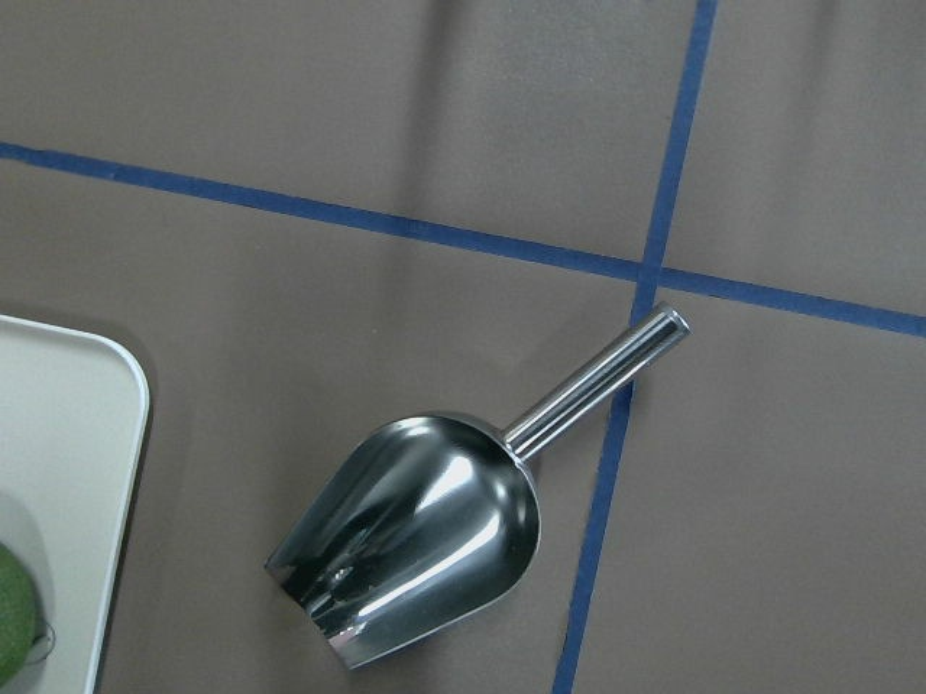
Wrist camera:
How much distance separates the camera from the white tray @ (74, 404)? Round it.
0.35 meters
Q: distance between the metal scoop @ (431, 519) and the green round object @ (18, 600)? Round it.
0.21 meters
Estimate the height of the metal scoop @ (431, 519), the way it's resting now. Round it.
0.05 meters
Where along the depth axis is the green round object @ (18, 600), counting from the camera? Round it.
0.33 meters
